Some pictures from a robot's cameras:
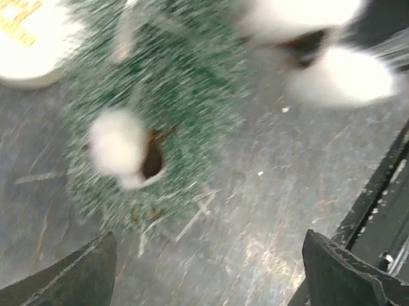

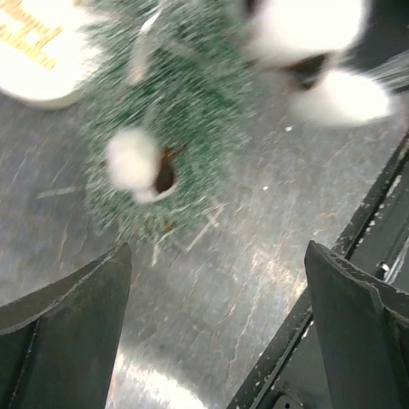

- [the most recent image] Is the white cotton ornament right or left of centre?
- left
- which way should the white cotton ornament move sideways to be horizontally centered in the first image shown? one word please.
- right
